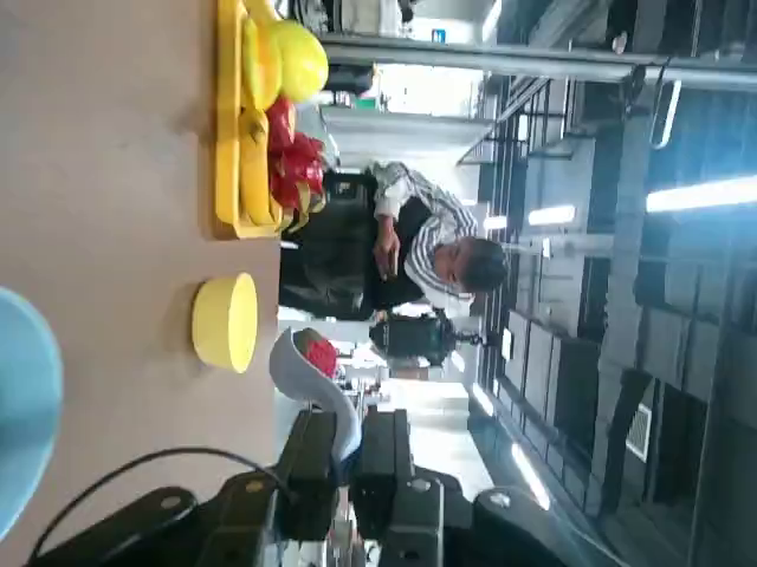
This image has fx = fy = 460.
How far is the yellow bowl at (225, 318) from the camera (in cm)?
52.2
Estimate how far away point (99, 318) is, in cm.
33.5
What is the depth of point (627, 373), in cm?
421.4
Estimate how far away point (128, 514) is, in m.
0.093
